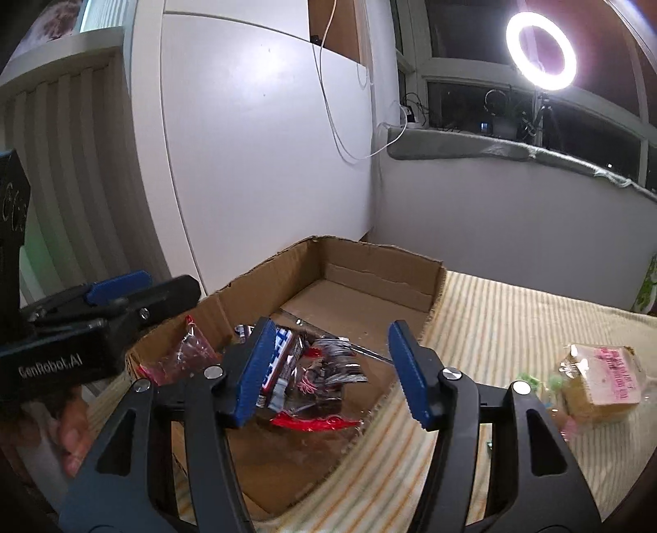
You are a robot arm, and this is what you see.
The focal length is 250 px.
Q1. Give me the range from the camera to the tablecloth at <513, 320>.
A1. 227mm

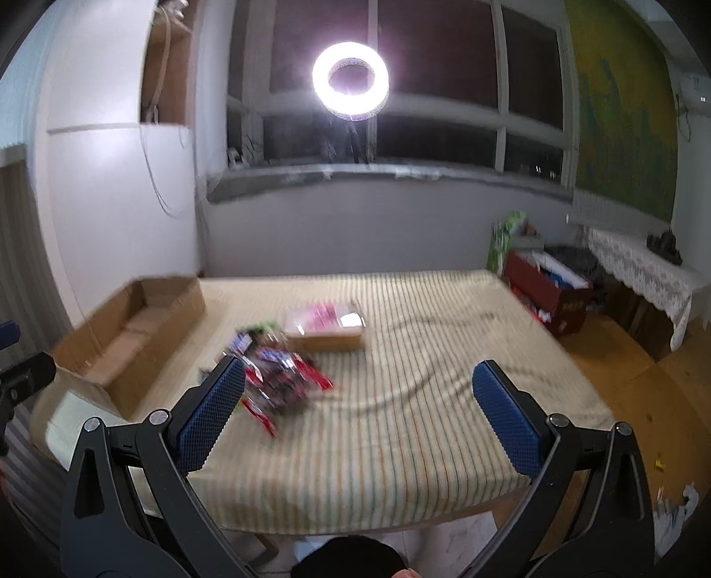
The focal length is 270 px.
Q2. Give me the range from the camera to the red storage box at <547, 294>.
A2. 680mm

